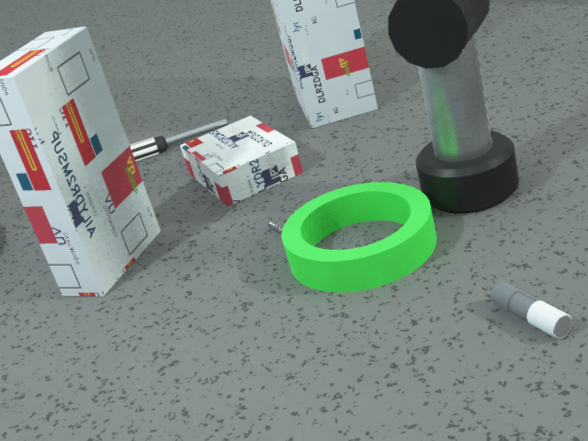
Operator: From where this photo was taken, how far away is the spot at (344,252)? (Unit: mm)
Robot: It's roughly 583 mm from the lens.
Operator: From where this photo was taken, how far away is the battery at (531,310)? (Unit: mm)
Robot: It's roughly 503 mm from the lens.
Operator: From where this photo was taken, how far away is the screwdriver at (163,142)? (Unit: mm)
Robot: It's roughly 863 mm from the lens.
Operator: From where this photo was taken, how far away is the box at (73,162)? (Unit: mm)
Robot: It's roughly 631 mm from the lens.
Operator: From where this photo was taken, how far away is the spot at (98,197)? (Unit: mm)
Robot: It's roughly 656 mm from the lens.
Operator: From where this photo was taken, how far away is the spot at (65,259)? (Unit: mm)
Robot: It's roughly 652 mm from the lens.
Operator: Along the camera's depth axis, how much farther is the spot at (359,85) than the spot at (577,159)? (Unit: mm)
Robot: The spot at (359,85) sits 158 mm further back.
